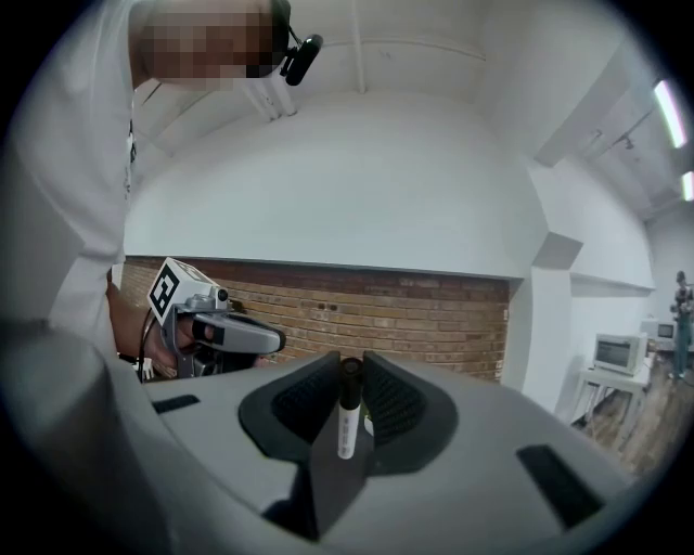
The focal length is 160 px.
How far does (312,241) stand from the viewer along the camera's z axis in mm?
841

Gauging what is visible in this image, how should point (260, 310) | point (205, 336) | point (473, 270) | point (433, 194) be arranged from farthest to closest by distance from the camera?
point (260, 310), point (433, 194), point (473, 270), point (205, 336)

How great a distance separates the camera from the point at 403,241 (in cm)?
77.5

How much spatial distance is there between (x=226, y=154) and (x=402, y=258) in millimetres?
1898

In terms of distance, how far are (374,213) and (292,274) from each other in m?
0.608

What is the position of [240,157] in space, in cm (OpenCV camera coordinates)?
(-98.1, -102.4, 110.3)

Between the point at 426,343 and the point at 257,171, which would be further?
the point at 257,171

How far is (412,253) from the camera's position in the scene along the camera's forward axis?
29.94 inches

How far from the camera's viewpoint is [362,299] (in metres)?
0.895

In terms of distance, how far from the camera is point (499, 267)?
0.686 m

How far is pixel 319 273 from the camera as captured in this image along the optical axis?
955mm

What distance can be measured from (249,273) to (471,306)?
55.77 inches

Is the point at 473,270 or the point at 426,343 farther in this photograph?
the point at 426,343

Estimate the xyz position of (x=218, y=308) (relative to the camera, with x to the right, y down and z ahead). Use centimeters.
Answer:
(-19.5, 5.2, 20.0)

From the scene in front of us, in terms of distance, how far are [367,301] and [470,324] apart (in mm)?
611

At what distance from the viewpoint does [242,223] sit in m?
0.943

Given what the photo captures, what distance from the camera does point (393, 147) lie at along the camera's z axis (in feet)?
2.899
